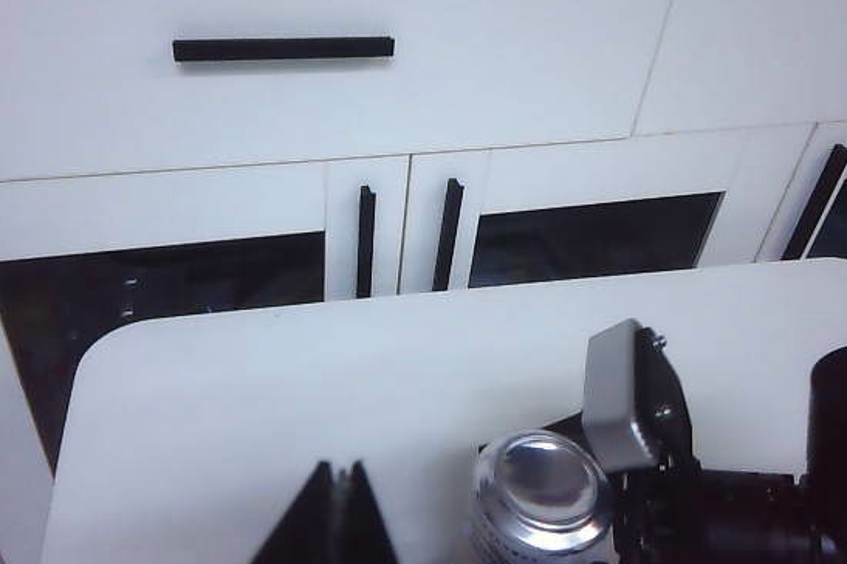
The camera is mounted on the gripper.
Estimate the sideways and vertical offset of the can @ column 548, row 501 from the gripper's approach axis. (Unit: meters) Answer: It's 0.072m right and 0.197m down.
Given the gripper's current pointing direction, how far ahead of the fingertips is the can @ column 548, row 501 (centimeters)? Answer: Still 15.4cm.
